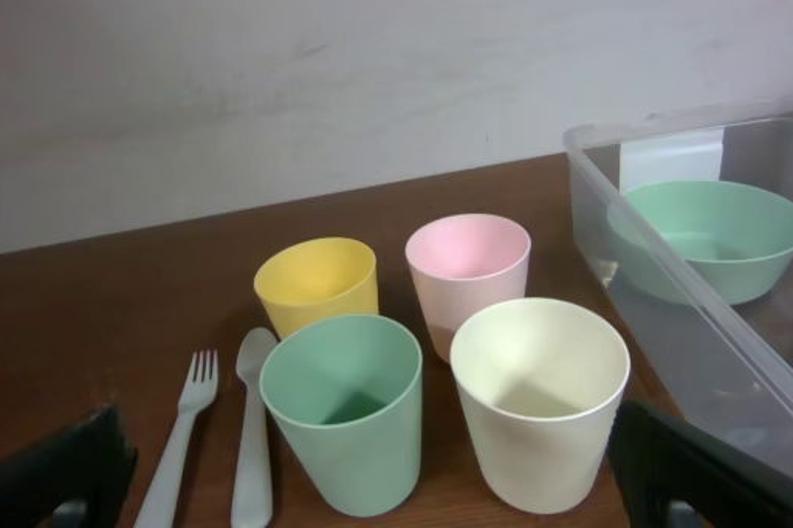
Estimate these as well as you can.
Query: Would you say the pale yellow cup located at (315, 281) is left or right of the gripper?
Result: left
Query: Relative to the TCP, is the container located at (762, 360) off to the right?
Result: yes
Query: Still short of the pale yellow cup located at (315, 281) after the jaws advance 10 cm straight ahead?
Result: yes
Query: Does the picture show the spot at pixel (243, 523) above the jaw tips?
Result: no
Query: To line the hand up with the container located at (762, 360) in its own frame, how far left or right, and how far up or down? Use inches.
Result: 5.9 in to the right / 2.0 in down
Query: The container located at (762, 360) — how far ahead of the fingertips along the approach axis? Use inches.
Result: 3.3 in
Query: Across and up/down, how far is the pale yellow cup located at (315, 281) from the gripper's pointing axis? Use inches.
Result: 1.7 in to the left / 4.0 in down
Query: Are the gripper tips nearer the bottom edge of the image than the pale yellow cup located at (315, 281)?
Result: yes
